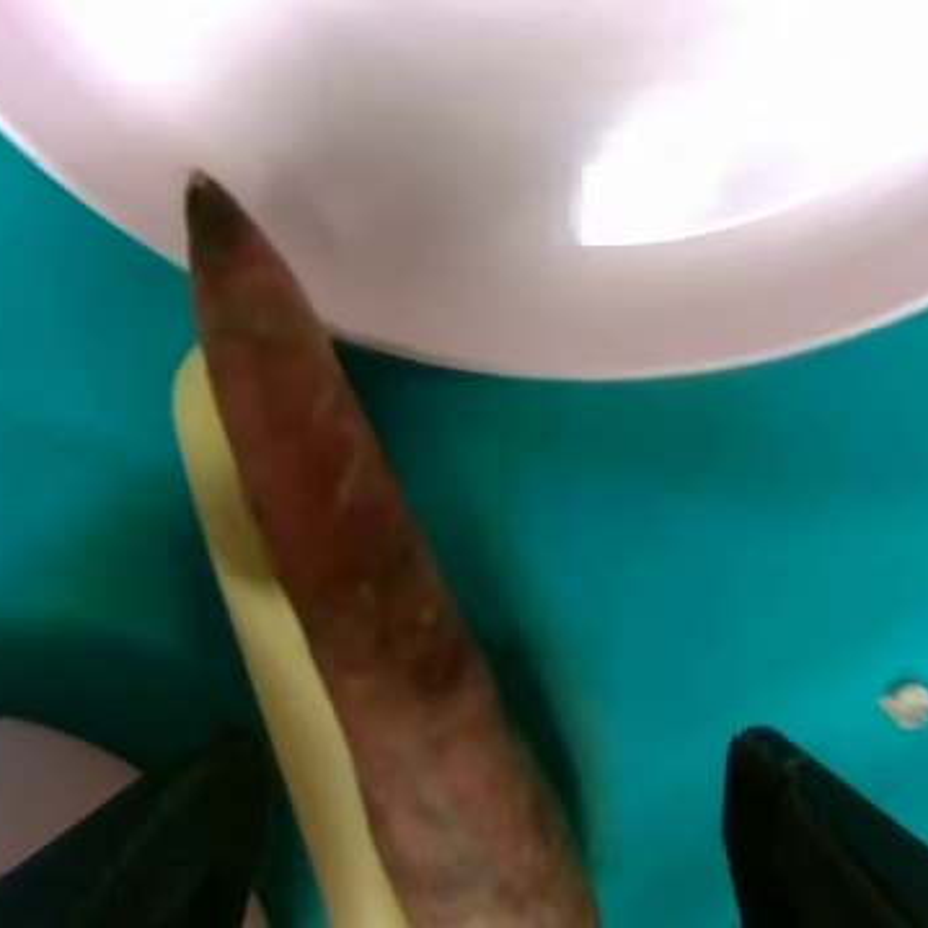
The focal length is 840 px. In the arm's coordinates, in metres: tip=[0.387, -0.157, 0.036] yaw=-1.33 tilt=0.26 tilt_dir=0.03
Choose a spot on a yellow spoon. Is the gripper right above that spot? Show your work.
Yellow spoon: at (280, 696)
Spot straight below the gripper: (490, 728)
Offset right in the image ≈ -0.028 m
Offset up in the image ≈ -0.002 m
Image right, in the arm's axes = (cos(yaw), sin(yaw)) = (cos(-1.33), sin(-1.33)) = (0.238, -0.971)
Image up, in the arm's axes = (-sin(yaw), cos(yaw)) = (0.971, 0.238)
Move = offset right × image right + offset up × image up = -0.028 × (0.238, -0.971) + (-0.002) × (0.971, 0.238) = (-0.009, 0.027) m
Goal = tip + move = (0.387, -0.157) + (-0.009, 0.027) = (0.378, -0.130) m
Distance to move = √((-0.009)² + 0.027²) = 0.028 m
Lined up (within 0.02 m)? 0.028 ≥ 0.02, so no
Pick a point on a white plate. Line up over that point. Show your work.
White plate: at (709, 177)
Spot straight below the gripper: (490, 728)
Offset right in the image ≈ 0.030 m
Offset up in the image ≈ 0.068 m
Image right, in the arm's axes = (cos(yaw), sin(yaw)) = (cos(-1.33), sin(-1.33)) = (0.238, -0.971)
Image up, in the arm's axes = (-sin(yaw), cos(yaw)) = (0.971, 0.238)
Move = offset right × image right + offset up × image up = 0.030 × (0.238, -0.971) + 0.068 × (0.971, 0.238) = (0.073, -0.013) m
Goal = tip + move = (0.387, -0.157) + (0.073, -0.013) = (0.460, -0.170) m
Distance to move = √(0.073² + (-0.013)²) = 0.074 m
Lined up to begin with (within 0.02 m)? 0.074 ≥ 0.02, so no
